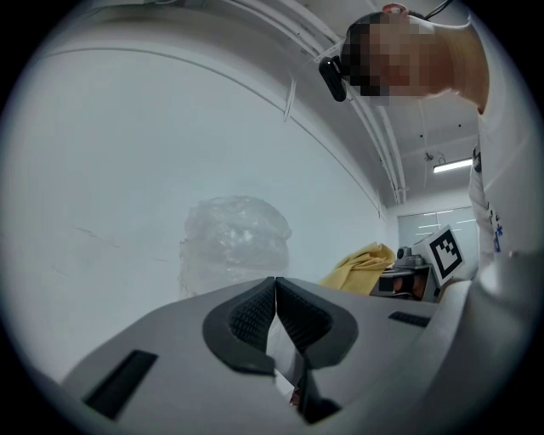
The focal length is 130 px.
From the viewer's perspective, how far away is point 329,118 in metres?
1.207

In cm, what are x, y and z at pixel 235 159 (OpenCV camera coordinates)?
(-15.3, -22.9, 48.1)

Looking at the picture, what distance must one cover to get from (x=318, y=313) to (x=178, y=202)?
1.444 ft

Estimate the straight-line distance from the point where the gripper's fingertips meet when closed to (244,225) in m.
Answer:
0.119

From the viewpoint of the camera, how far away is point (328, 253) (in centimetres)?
79.3

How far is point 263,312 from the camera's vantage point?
0.275 ft

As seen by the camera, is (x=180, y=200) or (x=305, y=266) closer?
(x=180, y=200)

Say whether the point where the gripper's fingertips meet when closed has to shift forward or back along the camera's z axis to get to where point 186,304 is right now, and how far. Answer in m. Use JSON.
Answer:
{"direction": "back", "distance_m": 0.051}

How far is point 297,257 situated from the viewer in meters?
0.619

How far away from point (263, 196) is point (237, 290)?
481 mm

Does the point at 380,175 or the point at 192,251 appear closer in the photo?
the point at 192,251

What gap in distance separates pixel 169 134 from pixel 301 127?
2.681ft

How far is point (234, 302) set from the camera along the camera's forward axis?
0.066 m

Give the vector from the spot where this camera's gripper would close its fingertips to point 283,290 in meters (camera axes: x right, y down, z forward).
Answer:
(0.000, 0.005, -0.018)

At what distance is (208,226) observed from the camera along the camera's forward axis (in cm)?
19.8

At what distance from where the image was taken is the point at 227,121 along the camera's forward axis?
47.3 centimetres

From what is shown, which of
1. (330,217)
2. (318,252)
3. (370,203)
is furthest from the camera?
(370,203)

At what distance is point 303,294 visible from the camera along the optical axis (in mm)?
77

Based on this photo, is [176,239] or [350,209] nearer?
[176,239]

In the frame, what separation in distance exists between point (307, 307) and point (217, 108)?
0.714 metres

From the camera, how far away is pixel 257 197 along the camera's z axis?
52.4 cm

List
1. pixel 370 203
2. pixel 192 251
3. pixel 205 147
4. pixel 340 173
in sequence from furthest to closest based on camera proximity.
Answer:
pixel 370 203 → pixel 340 173 → pixel 205 147 → pixel 192 251

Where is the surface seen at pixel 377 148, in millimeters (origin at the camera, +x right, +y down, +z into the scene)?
(1420, -921, 1327)

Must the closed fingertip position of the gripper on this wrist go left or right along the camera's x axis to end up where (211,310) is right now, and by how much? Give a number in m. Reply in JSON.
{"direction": "left", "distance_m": 0.042}

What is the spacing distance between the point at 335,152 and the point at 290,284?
4.333 ft

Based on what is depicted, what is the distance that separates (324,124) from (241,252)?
143.3 centimetres

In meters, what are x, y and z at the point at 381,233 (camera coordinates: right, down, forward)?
(2.107, 0.336, 2.050)
